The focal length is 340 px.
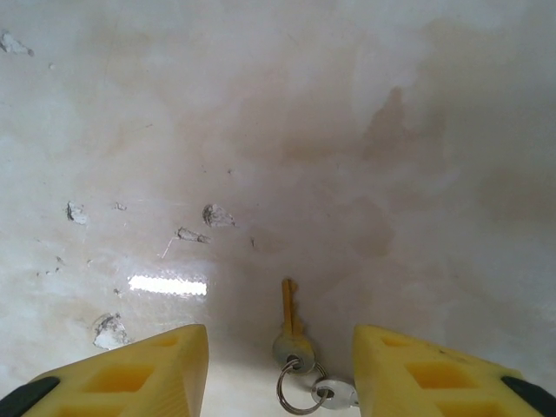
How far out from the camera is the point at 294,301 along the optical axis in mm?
102

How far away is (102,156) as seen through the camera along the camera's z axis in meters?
0.104

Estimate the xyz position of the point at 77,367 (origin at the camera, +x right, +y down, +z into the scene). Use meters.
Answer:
(-0.041, 0.032, 0.069)

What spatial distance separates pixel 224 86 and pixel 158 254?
5.4 cm

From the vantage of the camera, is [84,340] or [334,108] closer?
[334,108]

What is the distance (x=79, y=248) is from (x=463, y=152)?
11.9 cm

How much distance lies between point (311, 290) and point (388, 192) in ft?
0.118

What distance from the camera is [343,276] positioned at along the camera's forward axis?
98 millimetres

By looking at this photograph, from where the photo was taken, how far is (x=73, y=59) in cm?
10.0

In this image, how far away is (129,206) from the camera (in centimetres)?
10.6

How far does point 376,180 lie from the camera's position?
9.3 centimetres

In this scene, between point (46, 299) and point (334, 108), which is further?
point (46, 299)

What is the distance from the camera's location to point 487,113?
86mm

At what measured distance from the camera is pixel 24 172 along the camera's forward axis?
0.110 m

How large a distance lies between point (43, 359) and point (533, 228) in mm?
162

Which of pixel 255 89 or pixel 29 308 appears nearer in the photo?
pixel 255 89

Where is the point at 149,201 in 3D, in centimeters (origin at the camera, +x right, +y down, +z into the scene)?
(-3.9, -0.3, 10.4)
